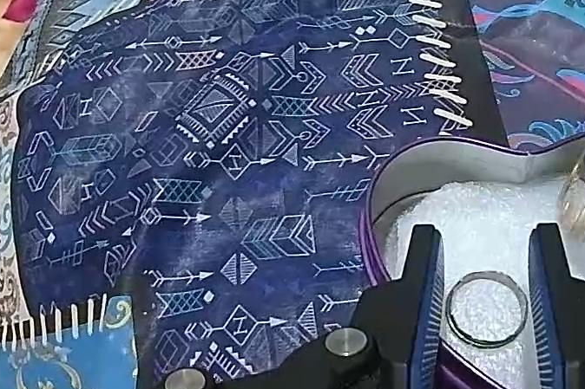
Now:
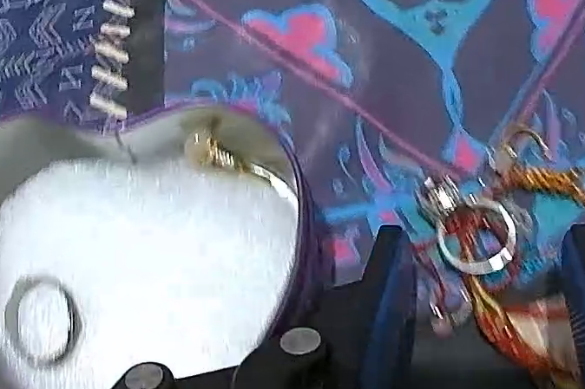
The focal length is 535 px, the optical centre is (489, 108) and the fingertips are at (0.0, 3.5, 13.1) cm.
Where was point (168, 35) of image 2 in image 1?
[495, 84]
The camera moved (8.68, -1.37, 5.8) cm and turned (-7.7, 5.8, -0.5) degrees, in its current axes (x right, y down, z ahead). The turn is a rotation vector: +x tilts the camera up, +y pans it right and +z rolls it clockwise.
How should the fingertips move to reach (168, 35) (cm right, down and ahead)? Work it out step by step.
In image 1: (495, 84)
Lens distortion: too large to triangulate
Estimated depth ~ 15.1 cm
Right of the camera ~ -10.5 cm
Down from the camera ~ -2.4 cm
Offset = (right, down, depth) - fingertips = (-10.5, -2.4, 15.1) - (0.0, 3.5, 13.1) = (-10.5, -5.9, 2.0) cm
Would closing now pinch that exact spot? no
